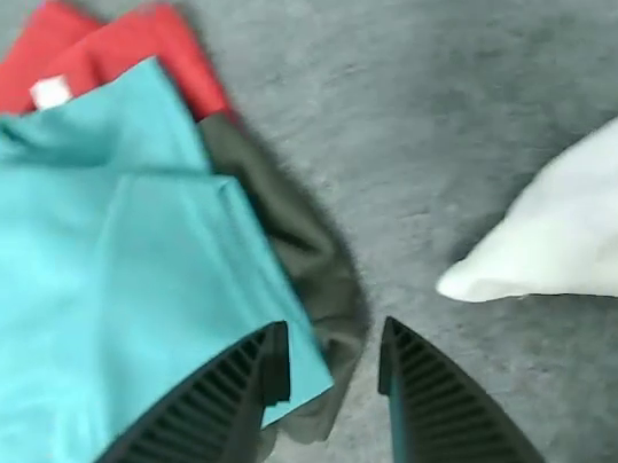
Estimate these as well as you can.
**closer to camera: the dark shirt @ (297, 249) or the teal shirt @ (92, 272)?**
the teal shirt

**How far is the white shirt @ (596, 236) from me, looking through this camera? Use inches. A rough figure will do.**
approx. 9 in

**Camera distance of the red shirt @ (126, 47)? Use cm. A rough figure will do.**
approx. 26 cm

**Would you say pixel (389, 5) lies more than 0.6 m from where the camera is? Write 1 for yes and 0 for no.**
0

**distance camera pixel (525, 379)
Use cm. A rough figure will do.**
approx. 26 cm

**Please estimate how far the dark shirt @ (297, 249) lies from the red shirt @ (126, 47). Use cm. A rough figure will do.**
approx. 13 cm

